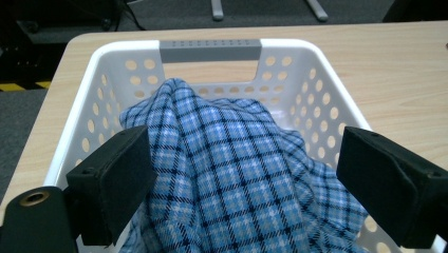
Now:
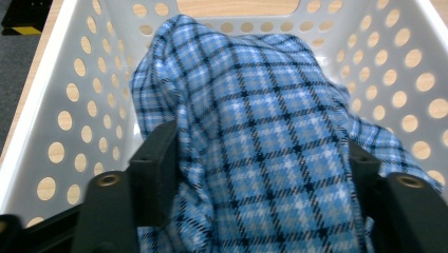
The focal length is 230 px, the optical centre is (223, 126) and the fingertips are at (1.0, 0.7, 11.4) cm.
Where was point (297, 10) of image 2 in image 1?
[255, 78]
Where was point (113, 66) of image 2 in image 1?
[113, 123]
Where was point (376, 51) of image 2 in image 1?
[313, 107]
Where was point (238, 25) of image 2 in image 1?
[212, 89]
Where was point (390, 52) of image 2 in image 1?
[321, 108]
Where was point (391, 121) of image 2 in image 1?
[329, 158]
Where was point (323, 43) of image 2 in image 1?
[279, 100]
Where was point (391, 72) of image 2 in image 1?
[324, 122]
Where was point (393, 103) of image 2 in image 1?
[328, 145]
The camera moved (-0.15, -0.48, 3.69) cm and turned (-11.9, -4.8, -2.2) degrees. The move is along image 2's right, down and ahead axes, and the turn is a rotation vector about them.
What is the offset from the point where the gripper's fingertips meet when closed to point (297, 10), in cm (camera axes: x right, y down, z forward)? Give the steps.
Match in image 1: (255, 78)
Lens distortion: small
Corrected for the turn = (255, 78) rotated by (11.9, 4.8, 2.2) degrees = (281, 26)
Shift in x = 281 - 297 = -16 px
Pixels from centre = 281 - 223 = 58 px
Depth = (focal length · move right - pixels from centre · move ahead) / shift = (230 · (-0.15) - 58 · 3.69) / (-16) = (-34.5 - 214.02) / (-16) = -248.52 / (-16) = 15.5 cm
Right of the camera ≈ 5.0 cm
Down from the camera ≈ -8.0 cm
Offset = (right, down, depth) - fingertips = (5.0, -8.0, 15.5) - (1.0, 0.7, 11.4) = (4.0, -8.7, 4.1) cm
Is that point where the fingertips would close? no
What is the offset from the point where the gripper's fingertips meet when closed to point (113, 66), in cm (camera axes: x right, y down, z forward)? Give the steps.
Match in image 1: (113, 123)
Lens distortion: small
Corrected for the turn = (113, 123) rotated by (11.9, 4.8, 2.2) degrees = (134, 71)
Shift in x = 134 - 113 = 21 px
Pixels from centre = 134 - 223 = -89 px
Depth = (focal length · move right - pixels from centre · move ahead) / shift = (230 · (-0.15) - (-89) · 3.69) / 21 = (-34.5 - (-328.41)) / 21 = 293.91 / 21 = 14.0 cm
Right of the camera = (x - centre x) · depth / focal length = (113 - 223) · 14.0 / 230 = -6.7 cm
Down from the camera = (y - centre y) · depth / focal length = (66 - 126) · 14.0 / 230 = -3.7 cm
Offset = (right, down, depth) - fingertips = (-6.7, -3.7, 14.0) - (1.0, 0.7, 11.4) = (-7.7, -4.4, 2.6) cm
Is that point where the fingertips would close? no
